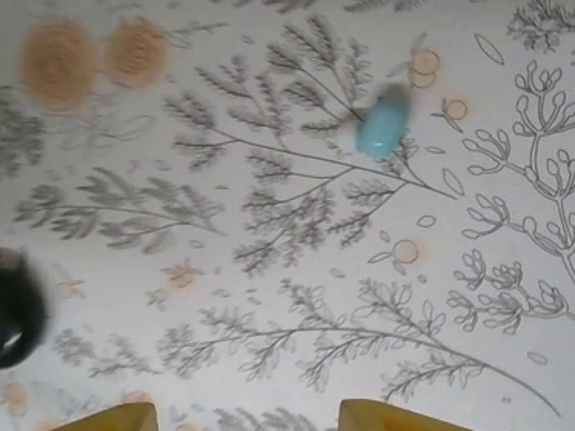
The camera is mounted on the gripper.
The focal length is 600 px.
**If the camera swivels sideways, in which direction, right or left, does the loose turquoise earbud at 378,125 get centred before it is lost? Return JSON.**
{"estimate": "right"}

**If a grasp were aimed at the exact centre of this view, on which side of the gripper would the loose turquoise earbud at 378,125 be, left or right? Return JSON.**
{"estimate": "right"}

